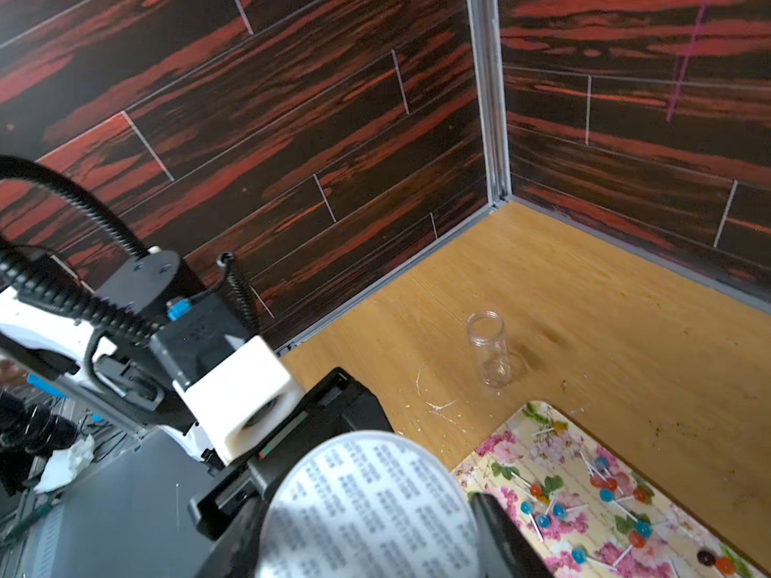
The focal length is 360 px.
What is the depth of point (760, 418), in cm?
42.6
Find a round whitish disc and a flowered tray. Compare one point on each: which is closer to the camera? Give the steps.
Round whitish disc: at (369, 561), depth ≈ 7.4 cm
Flowered tray: at (613, 537), depth ≈ 40.2 cm
Compare the depths: 7.4 < 40.2
Answer: round whitish disc
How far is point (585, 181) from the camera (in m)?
0.69
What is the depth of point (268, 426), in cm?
12.8
